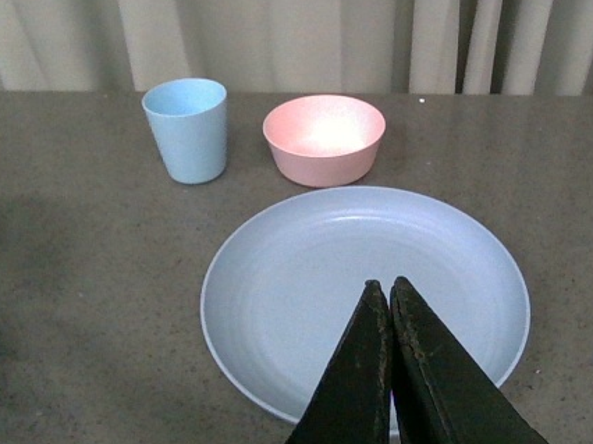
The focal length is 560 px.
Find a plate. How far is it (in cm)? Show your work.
Position in the image: (287, 277)
Opposite edges: (202, 325), (516, 267)
Span in the image = √((516 − 202)² + (325 − 267)²) = 319 px
Physical span ≈ 22.6 cm
Depth = focal length × physical span ÷ span in the image = 560 × 22.6 ÷ 319 = 39.7 cm
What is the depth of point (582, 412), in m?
0.340
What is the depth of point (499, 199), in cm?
52.6
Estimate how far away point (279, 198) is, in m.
0.529
